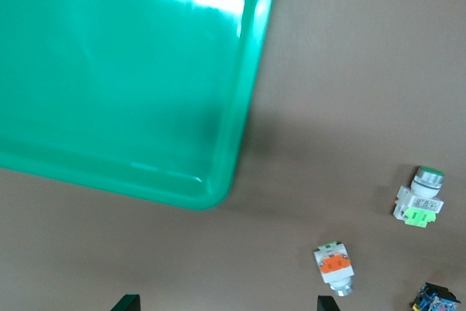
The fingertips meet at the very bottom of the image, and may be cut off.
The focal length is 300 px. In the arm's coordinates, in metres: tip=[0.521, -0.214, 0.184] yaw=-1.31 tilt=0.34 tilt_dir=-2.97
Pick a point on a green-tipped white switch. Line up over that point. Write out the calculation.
Green-tipped white switch: at (420, 202)
Where the gripper would land: (243, 174)
Gap right in the image ~ 0.190 m
Gap up in the image ~ -0.025 m
Image right, in the arm's axes = (cos(yaw), sin(yaw)) = (cos(-1.31), sin(-1.31)) = (0.258, -0.966)
Image up, in the arm's axes = (-sin(yaw), cos(yaw)) = (0.966, 0.258)
Move = gap right * image right + gap up * image up = 0.190 * (0.258, -0.966) + (-0.025) * (0.966, 0.258) = (0.025, -0.190) m
Goal = tip + move = (0.521, -0.214) + (0.025, -0.190) = (0.546, -0.404) m
Length of the move = sqrt(0.025**2 + (-0.190)**2) = 0.192 m
Lined up before the move (within 0.02 m)? 0.192 >= 0.02, so no
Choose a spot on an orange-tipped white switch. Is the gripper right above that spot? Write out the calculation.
Orange-tipped white switch: at (335, 267)
Where the gripper would land: (243, 174)
Gap right in the image ~ 0.107 m
Gap up in the image ~ -0.107 m
Image right, in the arm's axes = (cos(yaw), sin(yaw)) = (cos(-1.31), sin(-1.31)) = (0.258, -0.966)
Image up, in the arm's axes = (-sin(yaw), cos(yaw)) = (0.966, 0.258)
Move = gap right * image right + gap up * image up = 0.107 * (0.258, -0.966) + (-0.107) * (0.966, 0.258) = (-0.076, -0.131) m
Goal = tip + move = (0.521, -0.214) + (-0.076, -0.131) = (0.445, -0.345) m
Length of the move = sqrt((-0.076)**2 + (-0.131)**2) = 0.151 m
Lined up (within 0.02 m)? 0.151 >= 0.02, so no
